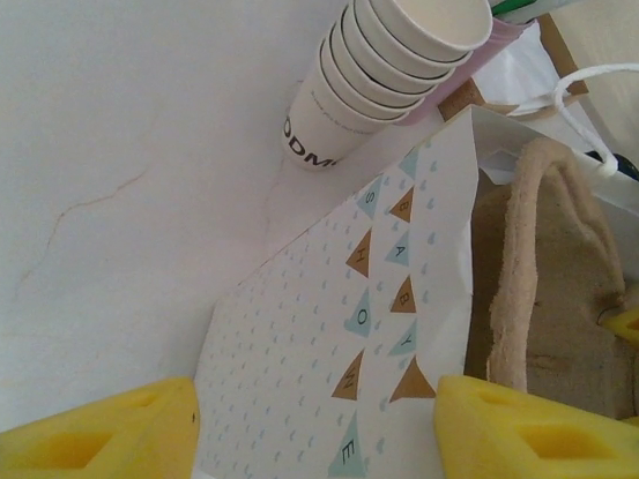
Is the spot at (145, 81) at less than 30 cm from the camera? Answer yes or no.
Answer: no
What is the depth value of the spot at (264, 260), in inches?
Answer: about 14.9 in
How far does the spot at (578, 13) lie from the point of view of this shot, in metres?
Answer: about 0.690 m
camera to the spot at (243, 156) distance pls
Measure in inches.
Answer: about 15.8 in
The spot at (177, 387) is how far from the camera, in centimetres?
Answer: about 8.5 cm
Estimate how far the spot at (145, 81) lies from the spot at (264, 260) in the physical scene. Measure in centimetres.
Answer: about 18.5 cm
